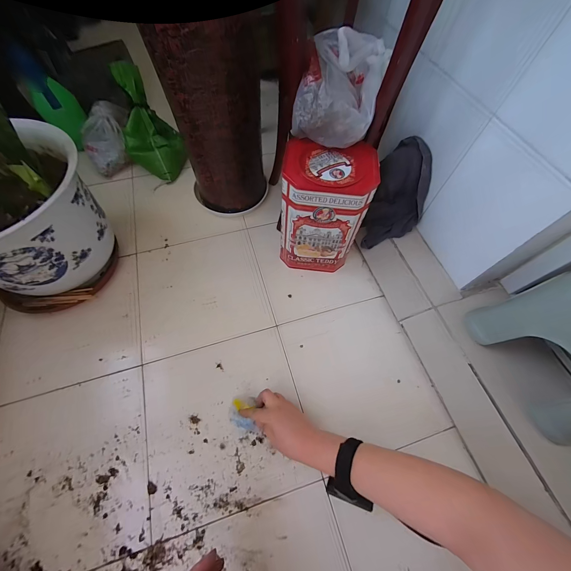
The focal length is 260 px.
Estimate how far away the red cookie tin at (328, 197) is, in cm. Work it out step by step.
Edge pixels: (324, 146), (324, 272)
True span ≈ 28.7 cm
Span in pixels = 272 - 146 = 126 px
Distance = focal length × true span / span in pixels = 260 × 28.7 / 126 = 59.2 cm
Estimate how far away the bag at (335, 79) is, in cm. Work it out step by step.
Edge pixels: (357, 30), (323, 145)
True span ≈ 20.6 cm
Span in pixels = √((357 - 323)² + (145 - 30)²) = 120 px
Distance = focal length × true span / span in pixels = 260 × 20.6 / 120 = 44.6 cm
